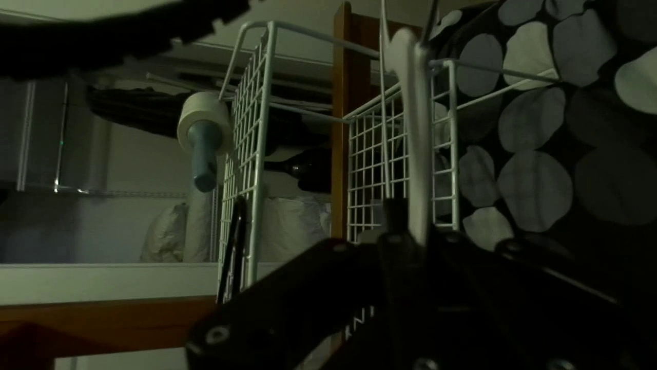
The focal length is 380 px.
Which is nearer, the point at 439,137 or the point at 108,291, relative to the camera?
the point at 439,137

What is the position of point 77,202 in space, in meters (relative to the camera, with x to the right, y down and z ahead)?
(-1.315, 0.083, 1.952)

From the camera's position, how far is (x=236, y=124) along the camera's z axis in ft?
1.445

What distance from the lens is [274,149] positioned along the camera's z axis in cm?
216.6

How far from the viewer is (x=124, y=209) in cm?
201.7

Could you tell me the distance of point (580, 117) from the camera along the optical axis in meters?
0.405

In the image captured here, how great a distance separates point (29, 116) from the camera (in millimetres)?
1500

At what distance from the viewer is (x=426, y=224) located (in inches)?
5.25

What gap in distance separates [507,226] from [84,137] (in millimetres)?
2078

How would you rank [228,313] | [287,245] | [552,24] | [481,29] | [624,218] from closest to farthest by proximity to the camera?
[228,313]
[624,218]
[552,24]
[481,29]
[287,245]

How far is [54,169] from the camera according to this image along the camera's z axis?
5.624 feet

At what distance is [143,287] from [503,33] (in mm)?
1336

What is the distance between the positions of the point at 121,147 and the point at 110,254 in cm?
56.9

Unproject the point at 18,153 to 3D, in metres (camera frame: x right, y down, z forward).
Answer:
(-1.239, -0.132, 1.495)

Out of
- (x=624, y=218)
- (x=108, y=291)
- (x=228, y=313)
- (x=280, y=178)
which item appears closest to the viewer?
(x=228, y=313)

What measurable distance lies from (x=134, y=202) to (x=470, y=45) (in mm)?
1950

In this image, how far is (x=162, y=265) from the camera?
1.361 meters

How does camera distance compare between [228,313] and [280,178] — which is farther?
[280,178]

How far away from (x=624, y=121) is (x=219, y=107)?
1.439 ft

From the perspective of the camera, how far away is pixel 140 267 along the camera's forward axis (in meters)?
1.336

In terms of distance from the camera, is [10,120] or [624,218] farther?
[10,120]

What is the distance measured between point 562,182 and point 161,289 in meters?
1.322

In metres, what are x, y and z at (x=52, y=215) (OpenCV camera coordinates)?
(-1.415, 0.144, 1.915)
